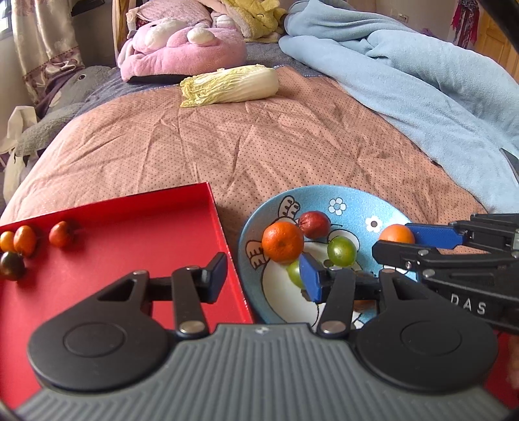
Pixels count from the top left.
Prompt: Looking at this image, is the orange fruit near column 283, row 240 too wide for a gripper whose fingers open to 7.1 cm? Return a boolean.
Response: False

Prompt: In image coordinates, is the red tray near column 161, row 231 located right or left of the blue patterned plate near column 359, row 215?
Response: left

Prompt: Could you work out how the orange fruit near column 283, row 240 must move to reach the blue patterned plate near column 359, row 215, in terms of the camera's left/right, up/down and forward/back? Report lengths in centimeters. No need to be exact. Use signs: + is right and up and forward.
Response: [10, 2, 6]

